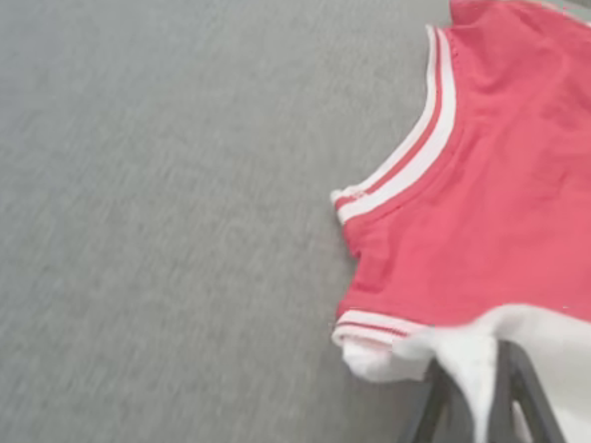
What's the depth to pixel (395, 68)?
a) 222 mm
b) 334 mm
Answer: b) 334 mm
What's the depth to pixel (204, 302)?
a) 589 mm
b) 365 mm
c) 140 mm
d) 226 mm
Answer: d) 226 mm
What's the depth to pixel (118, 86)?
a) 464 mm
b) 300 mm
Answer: b) 300 mm
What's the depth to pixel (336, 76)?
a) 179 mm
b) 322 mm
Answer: b) 322 mm
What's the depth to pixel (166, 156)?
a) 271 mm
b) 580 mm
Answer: a) 271 mm
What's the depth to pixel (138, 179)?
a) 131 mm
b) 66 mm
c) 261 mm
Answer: c) 261 mm
